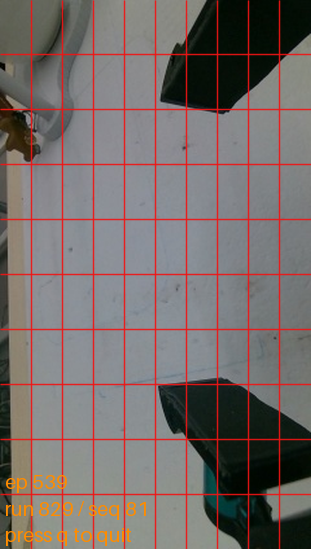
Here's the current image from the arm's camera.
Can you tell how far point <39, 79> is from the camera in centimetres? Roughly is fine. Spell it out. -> thirty-eight centimetres
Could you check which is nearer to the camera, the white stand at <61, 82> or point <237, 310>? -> point <237, 310>
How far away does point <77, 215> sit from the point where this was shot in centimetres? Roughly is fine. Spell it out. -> thirty-one centimetres
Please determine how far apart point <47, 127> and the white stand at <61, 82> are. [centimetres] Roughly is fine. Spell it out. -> six centimetres
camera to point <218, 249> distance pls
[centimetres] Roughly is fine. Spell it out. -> twenty centimetres
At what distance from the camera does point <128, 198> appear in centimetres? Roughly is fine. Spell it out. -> twenty-six centimetres
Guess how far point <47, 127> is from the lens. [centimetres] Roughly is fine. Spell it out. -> thirty-five centimetres
